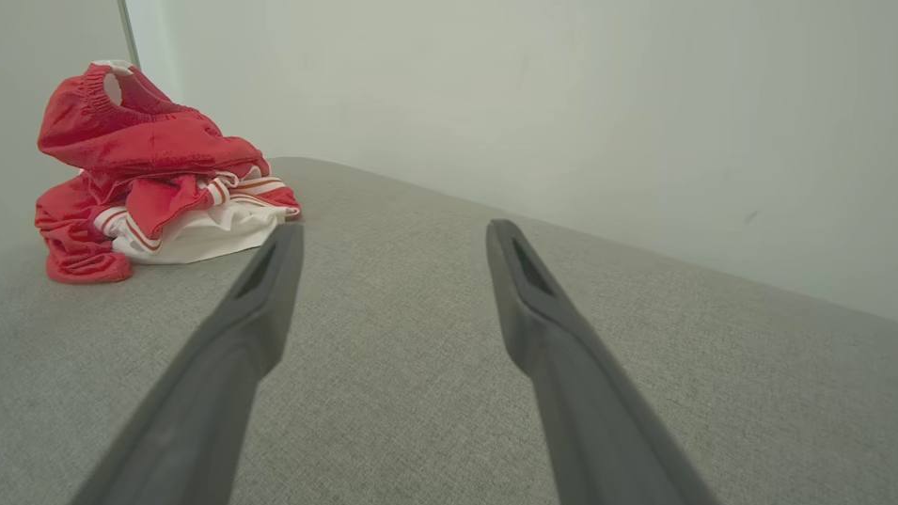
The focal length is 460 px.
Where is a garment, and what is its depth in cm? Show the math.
Pixel: (139, 188)
Edges: (130, 65), (179, 263)
Apparent span = √((179 − 130)² + (263 − 65)²) = 204 px
True span ≈ 17.3 cm
Depth = focal length × true span ÷ apparent span = 460 × 17.3 ÷ 204 = 39.0 cm
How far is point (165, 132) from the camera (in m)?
0.38
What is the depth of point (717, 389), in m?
0.25
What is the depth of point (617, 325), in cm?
30.2
